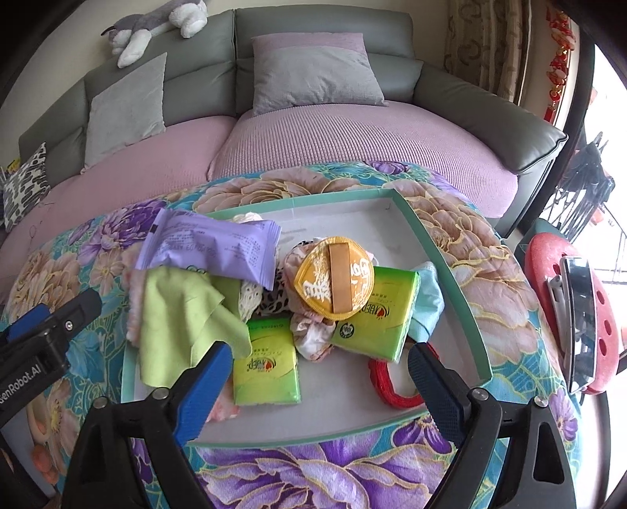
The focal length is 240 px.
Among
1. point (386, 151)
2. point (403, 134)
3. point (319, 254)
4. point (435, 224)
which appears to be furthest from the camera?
point (403, 134)

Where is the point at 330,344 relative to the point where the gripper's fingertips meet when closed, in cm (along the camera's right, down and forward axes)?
(0.8, 1.3, 4.1)

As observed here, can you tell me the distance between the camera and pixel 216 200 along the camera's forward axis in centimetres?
30.9

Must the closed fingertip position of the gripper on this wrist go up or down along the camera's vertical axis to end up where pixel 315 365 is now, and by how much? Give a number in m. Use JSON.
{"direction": "down", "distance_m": 0.032}

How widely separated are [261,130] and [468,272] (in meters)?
0.509

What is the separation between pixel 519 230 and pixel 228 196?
1098 millimetres

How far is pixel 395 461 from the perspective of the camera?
134mm

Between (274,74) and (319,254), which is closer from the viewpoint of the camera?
(319,254)

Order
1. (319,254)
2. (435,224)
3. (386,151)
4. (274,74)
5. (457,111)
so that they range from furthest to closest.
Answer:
(457,111)
(274,74)
(386,151)
(435,224)
(319,254)

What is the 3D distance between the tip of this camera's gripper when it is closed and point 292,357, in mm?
41

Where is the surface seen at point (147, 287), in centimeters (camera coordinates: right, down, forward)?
(-12.4, 0.8, 14.3)

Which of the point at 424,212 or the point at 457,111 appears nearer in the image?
the point at 424,212

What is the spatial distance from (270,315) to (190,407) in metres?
0.117

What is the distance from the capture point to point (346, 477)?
0.426 ft

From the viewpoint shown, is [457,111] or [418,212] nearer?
[418,212]

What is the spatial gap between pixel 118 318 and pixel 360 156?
45.2 centimetres

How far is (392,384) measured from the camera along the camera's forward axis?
15.2 cm

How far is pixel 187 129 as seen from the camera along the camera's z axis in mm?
563

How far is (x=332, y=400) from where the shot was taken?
0.161 m

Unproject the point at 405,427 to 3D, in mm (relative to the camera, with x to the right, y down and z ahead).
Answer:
(67, 116, 150)

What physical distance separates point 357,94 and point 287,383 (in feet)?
2.468

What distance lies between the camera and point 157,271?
0.147m

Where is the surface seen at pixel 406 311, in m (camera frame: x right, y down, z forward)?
(0.058, 0.023, 0.148)

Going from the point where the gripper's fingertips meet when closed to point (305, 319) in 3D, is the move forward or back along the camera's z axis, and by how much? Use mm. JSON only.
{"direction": "forward", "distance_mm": 29}

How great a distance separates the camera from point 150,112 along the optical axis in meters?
0.522

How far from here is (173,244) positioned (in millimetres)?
132

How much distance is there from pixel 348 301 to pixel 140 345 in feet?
0.498
